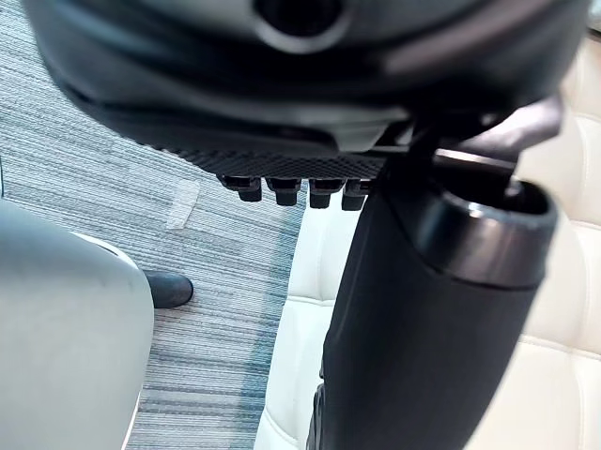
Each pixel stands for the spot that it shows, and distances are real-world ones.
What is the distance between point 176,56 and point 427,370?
7.0 cm

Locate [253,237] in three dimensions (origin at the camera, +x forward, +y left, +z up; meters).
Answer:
(0.654, 0.140, 0.006)

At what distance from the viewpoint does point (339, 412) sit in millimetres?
71

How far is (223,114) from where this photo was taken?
0.159ft

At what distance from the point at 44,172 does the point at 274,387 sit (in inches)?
22.70

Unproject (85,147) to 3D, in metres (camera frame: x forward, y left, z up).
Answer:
(0.549, 0.448, 0.183)

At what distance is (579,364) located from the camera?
1.310 ft

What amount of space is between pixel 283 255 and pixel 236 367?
27.1cm

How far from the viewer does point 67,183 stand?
0.532 m

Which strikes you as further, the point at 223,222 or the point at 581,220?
the point at 223,222

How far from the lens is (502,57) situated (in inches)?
1.66

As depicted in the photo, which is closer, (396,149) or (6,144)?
(396,149)

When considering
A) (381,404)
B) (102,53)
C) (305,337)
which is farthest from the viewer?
(305,337)

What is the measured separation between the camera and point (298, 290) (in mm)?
402

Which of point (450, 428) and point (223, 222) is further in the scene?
point (223, 222)

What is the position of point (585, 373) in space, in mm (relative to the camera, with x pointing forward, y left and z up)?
(396, -395, -194)

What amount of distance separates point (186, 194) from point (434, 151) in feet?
2.073

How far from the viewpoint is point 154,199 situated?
58.0cm

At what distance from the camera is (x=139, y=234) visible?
1.848 feet

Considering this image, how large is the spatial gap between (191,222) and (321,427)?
0.588 m

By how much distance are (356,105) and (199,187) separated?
0.631 meters

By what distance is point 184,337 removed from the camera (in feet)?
1.897

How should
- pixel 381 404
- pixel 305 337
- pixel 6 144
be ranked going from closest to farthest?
pixel 381 404, pixel 305 337, pixel 6 144
